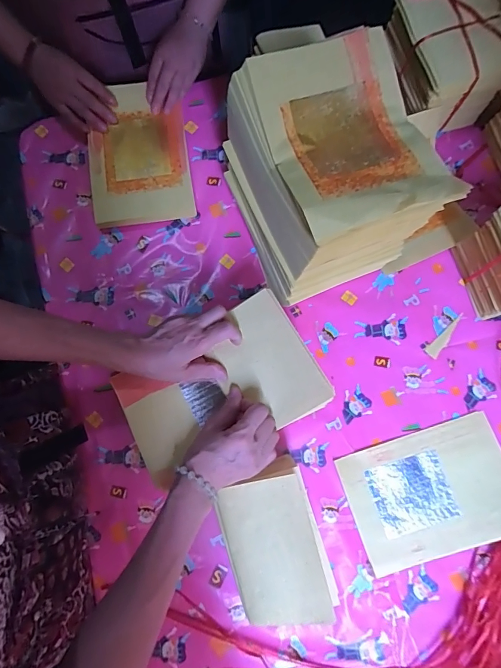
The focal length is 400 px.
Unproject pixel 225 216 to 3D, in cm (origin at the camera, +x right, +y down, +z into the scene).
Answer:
(-4.2, -19.1, 63.7)

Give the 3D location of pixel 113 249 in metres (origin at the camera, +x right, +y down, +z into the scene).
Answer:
(-0.223, -0.137, 0.621)

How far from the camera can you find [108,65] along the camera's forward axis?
0.67 metres

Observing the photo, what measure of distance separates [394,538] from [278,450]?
0.20 meters

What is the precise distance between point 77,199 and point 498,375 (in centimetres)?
70.3

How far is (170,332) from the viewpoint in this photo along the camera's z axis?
1.524 ft

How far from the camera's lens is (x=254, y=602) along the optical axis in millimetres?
488

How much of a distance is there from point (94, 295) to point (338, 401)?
407 millimetres

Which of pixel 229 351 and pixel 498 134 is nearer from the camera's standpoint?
pixel 229 351

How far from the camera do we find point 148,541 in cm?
39.7

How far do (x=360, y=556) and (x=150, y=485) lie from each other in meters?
0.30

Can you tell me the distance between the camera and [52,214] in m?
0.62

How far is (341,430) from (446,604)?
0.26 meters

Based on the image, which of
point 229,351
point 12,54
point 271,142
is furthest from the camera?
point 12,54

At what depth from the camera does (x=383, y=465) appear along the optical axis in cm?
58.7

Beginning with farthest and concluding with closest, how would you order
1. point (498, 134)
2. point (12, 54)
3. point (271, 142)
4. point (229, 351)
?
1. point (498, 134)
2. point (12, 54)
3. point (229, 351)
4. point (271, 142)

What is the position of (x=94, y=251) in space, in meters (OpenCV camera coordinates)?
(-0.252, -0.134, 0.616)

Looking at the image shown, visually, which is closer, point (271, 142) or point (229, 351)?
point (271, 142)

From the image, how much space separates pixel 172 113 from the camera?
61.5 cm

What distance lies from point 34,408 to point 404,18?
2.428ft

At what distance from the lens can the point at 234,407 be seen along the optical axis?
48.5 cm

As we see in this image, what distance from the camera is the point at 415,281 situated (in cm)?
62.6
